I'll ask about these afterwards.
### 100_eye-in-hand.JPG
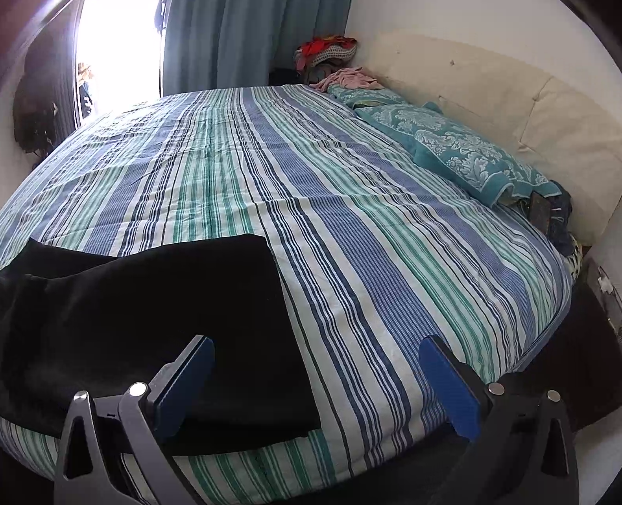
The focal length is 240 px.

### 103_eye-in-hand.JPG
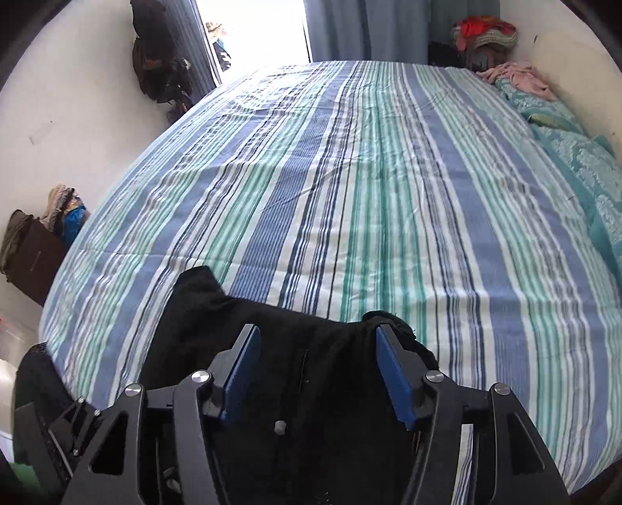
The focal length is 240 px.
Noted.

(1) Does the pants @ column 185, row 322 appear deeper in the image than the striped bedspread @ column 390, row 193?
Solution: No
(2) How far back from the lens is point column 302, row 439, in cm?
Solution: 16.9 centimeters
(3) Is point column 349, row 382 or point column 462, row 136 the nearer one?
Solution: Point column 349, row 382
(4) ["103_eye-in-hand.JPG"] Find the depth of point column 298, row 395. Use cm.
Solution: 19.3 centimeters
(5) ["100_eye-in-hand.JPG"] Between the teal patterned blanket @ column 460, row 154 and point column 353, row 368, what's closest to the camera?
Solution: Point column 353, row 368
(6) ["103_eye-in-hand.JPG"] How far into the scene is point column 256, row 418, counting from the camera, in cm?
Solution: 18.5 centimeters
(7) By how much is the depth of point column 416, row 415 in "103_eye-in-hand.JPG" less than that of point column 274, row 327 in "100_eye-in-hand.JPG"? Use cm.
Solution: 11.6 centimeters
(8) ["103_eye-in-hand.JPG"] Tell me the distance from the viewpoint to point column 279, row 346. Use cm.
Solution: 22.2 centimeters
